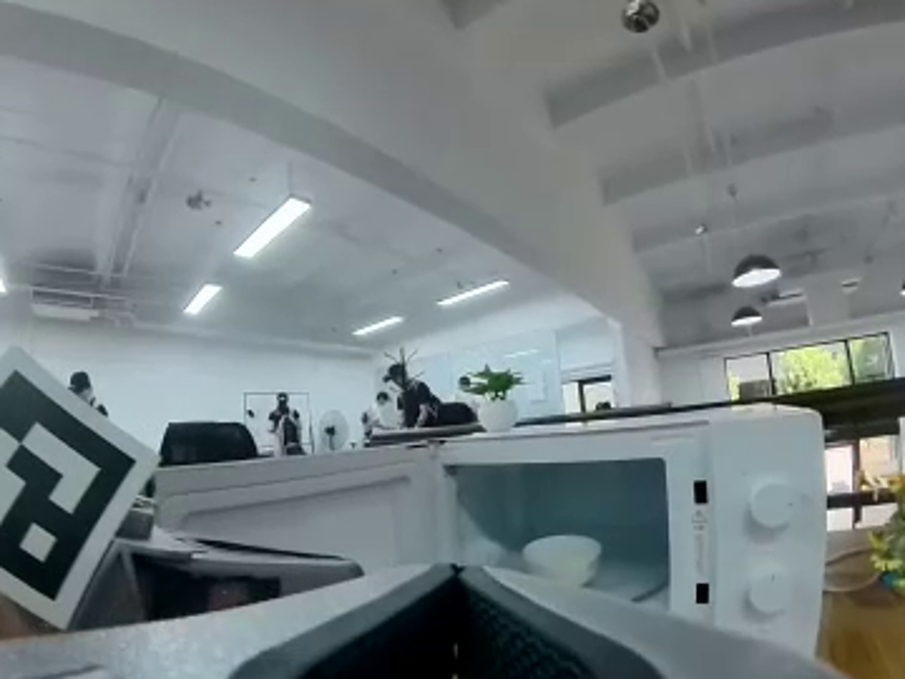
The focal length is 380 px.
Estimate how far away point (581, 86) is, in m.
2.786
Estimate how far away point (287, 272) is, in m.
4.998
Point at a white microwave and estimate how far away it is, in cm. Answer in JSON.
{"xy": [702, 509], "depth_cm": 32.3}
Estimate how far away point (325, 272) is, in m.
5.132
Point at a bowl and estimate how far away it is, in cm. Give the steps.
Pixel: (566, 557)
Edge pixels: (526, 560), (597, 560)
Size in pixels = 597 - 526 = 71 px
Physical size ~ 8.7 cm
Depth = focal length * physical size / size in pixels = 380 * 8.7 / 71 = 46.6 cm
